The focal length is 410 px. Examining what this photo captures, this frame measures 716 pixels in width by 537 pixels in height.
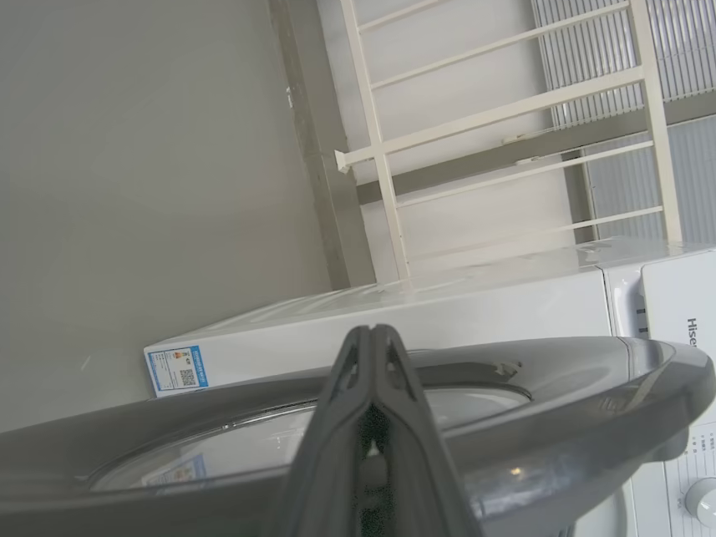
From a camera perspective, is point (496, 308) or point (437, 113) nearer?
point (496, 308)

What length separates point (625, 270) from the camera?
43.4 centimetres

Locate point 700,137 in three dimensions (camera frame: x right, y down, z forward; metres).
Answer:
(1.110, -0.430, 1.227)

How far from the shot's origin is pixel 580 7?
49.51 inches

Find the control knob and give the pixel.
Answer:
[710,501]

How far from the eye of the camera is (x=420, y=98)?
1475mm

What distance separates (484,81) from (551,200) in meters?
0.475

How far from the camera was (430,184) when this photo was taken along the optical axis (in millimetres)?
1485

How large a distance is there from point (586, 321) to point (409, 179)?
44.26 inches

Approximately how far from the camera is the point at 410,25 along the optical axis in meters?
1.450

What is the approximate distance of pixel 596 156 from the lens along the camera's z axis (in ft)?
4.226

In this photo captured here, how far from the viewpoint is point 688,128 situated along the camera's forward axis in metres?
1.235

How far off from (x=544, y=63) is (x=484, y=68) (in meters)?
0.195

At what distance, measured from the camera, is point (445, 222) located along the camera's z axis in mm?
1493

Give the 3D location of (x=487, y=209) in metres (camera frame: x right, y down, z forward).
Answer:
(0.474, -0.211, 1.445)

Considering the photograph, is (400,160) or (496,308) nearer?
(496,308)

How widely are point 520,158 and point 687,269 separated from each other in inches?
41.16
